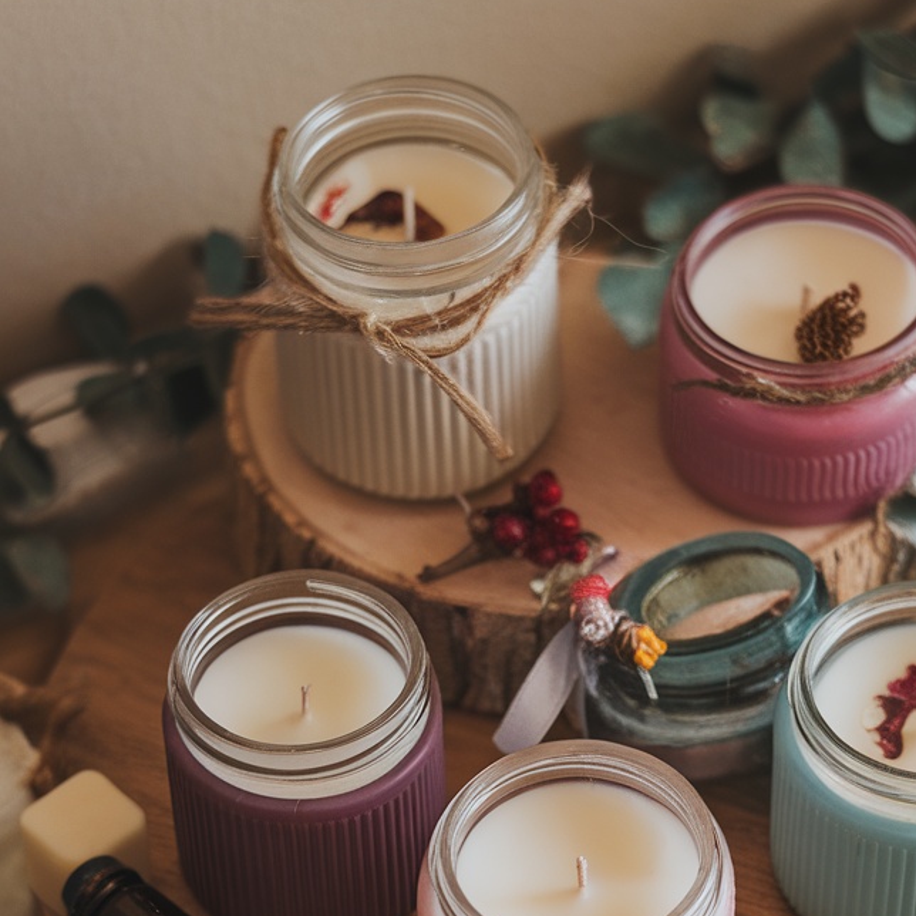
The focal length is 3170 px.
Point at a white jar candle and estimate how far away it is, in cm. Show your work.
Location: (414, 280)
Edges: (410, 77), (424, 495)
Span in the image = sqrt((424 - 410)**2 + (495 - 77)**2) = 418 px
Physical span ~ 12.1 cm
Depth = focal length * physical span / span in the image = 3170 * 12.1 / 418 = 91.8 cm
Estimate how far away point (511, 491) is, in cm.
94.3
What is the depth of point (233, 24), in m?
0.954
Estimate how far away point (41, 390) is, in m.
0.997
